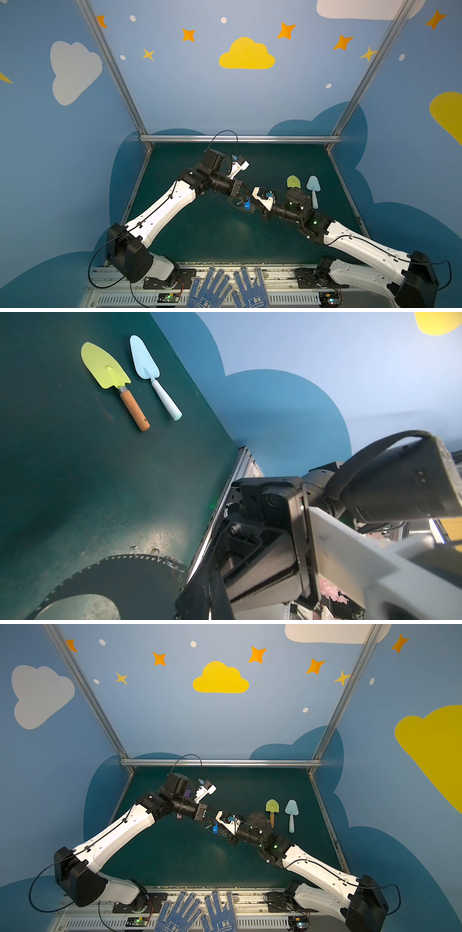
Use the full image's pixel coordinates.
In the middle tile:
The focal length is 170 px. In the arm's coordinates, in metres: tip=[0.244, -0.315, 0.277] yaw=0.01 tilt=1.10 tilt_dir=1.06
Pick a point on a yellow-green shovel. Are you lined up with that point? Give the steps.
Yellow-green shovel: at (106, 367)
Where the gripper would land if it went straight down: (86, 571)
Gap right in the picture ≈ -0.053 m (measured in the arm's xy plane; from this camera angle, the point appears right of the landing spot)
Gap up in the picture ≈ 0.351 m
Picture right, in the arm's axes = (cos(yaw), sin(yaw)) = (cos(0.01), sin(0.01)) = (1.000, 0.010)
Picture up, in the arm's axes = (-sin(yaw), cos(yaw)) = (-0.010, 1.000)
Move = gap right · picture right + gap up · picture up = -0.053 · (1.000, 0.010) + 0.351 · (-0.010, 1.000) = (-0.057, 0.350) m
Goal = tip + move = (0.244, -0.315) + (-0.057, 0.350) = (0.187, 0.035) m
Length of the move = √((-0.057)² + 0.350²) = 0.355 m
Lined up (within 0.02 m)? 0.355 ≥ 0.02, so no
